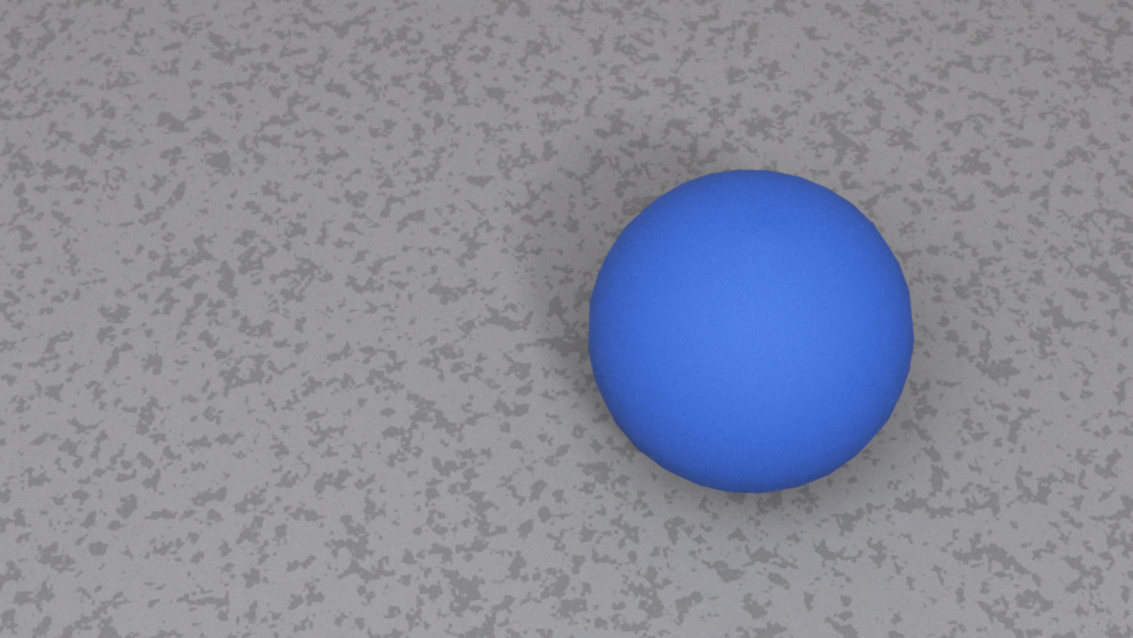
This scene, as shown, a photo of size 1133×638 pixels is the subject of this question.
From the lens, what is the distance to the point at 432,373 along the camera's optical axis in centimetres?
31.9

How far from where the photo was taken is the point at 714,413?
26.7 centimetres

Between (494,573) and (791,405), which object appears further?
(494,573)

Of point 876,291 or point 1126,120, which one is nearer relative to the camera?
point 876,291

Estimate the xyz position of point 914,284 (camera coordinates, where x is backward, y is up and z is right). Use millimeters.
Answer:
(-332, 7, 70)

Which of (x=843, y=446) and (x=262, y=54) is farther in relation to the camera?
(x=262, y=54)

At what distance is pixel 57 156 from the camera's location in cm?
34.9

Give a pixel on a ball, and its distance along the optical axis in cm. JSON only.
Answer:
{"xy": [750, 331], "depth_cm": 26.3}

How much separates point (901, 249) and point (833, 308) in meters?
0.077

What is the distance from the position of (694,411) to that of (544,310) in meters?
0.066

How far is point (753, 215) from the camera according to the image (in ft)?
0.886

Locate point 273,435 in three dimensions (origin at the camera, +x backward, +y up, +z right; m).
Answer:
(-0.312, -0.022, -0.055)

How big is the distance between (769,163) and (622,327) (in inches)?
3.48

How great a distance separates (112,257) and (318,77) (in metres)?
0.061

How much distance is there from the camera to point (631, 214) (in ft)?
1.119

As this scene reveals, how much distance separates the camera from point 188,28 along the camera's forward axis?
1.211 feet

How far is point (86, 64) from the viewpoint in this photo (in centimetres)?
36.3

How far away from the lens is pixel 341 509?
30.3 cm
